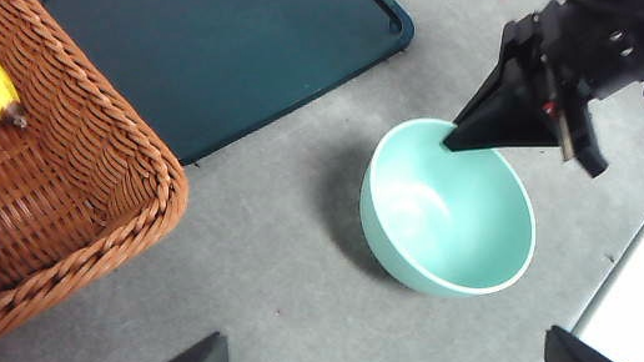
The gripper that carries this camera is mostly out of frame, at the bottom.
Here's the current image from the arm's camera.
How far left or right of the fingertips is the dark green tray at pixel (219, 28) in millimeters? Left 128 millimeters.
Estimate the left/right move needed to align the gripper with the bowl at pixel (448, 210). Answer in millimeters. Right 43 millimeters.
How far is the dark green tray from the tool's pointing line, up or down, in the wrist camera image in millimeters? Up 49 millimeters.
How far is it, along the gripper's heading, from the fingertips to the bowl in millimeters? 283 millimeters.
how far till the fingertips are even with the dark green tray
Answer in millimeters. 341 millimeters.
